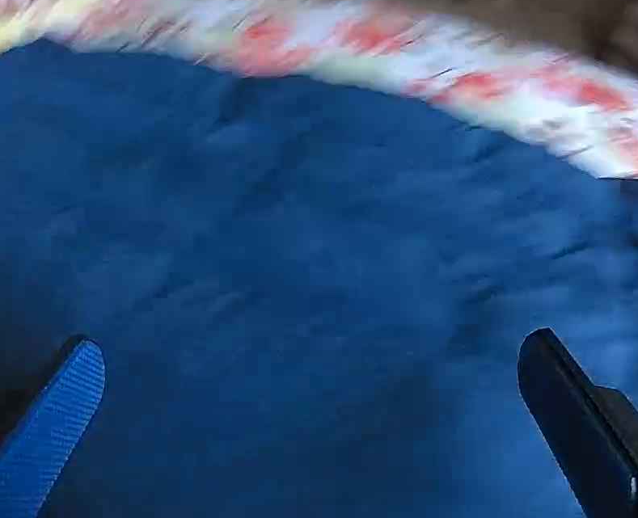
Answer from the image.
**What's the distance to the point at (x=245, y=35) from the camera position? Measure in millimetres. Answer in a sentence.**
From the viewpoint of this photo, the point at (x=245, y=35) is 419 millimetres away.

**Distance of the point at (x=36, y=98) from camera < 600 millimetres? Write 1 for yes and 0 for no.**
1

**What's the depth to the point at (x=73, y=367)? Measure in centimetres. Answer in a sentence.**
The point at (x=73, y=367) appears at a camera distance of 10.0 centimetres.

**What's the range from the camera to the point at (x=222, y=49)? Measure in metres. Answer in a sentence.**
The point at (x=222, y=49) sits 0.398 metres from the camera.

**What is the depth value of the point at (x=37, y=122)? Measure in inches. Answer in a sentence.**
The point at (x=37, y=122) sits 9.5 inches from the camera.

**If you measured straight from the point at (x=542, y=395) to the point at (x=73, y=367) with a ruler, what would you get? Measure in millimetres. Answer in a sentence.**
distance from the point at (x=542, y=395) to the point at (x=73, y=367) is roughly 104 millimetres

